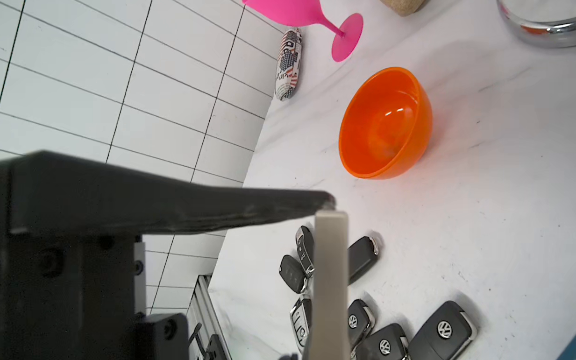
Q1. How far is pixel <220, 57> from where the picture was taken?
a) 1595 mm
b) 7239 mm
c) 3398 mm
d) 749 mm
A1. d

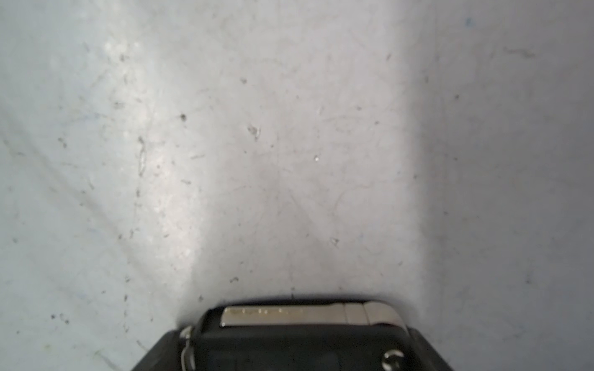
Q2. How far is pixel <403, 136> from where the picture was taken?
a) 79 mm
b) 157 mm
c) 619 mm
d) 311 mm
A2. a

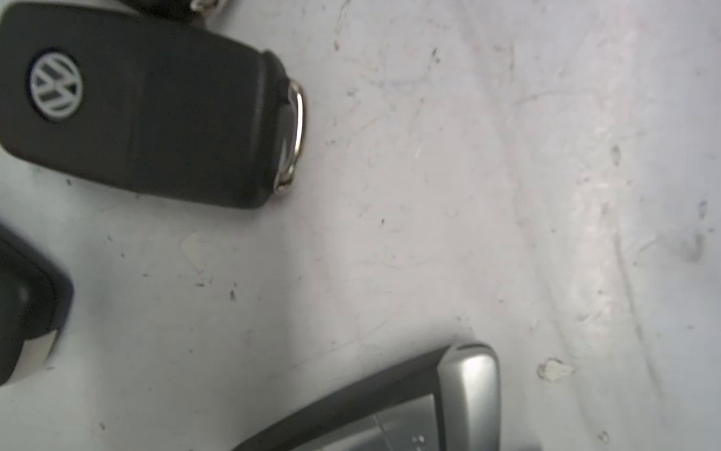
Q3. How far is pixel <531, 439> from where the picture was taken?
a) 91 mm
b) 129 mm
A3. a

